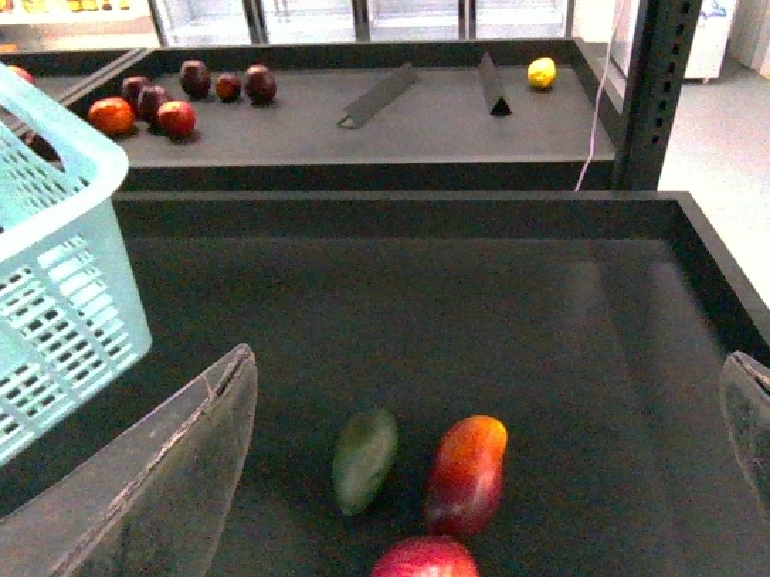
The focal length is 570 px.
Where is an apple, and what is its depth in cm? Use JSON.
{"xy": [175, 115], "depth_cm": 118.4}
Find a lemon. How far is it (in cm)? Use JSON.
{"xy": [543, 73], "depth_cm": 136.2}
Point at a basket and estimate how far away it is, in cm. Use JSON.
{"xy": [48, 221], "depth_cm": 30.2}
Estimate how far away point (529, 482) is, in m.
0.511
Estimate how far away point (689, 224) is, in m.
0.771
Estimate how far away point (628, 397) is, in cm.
59.7
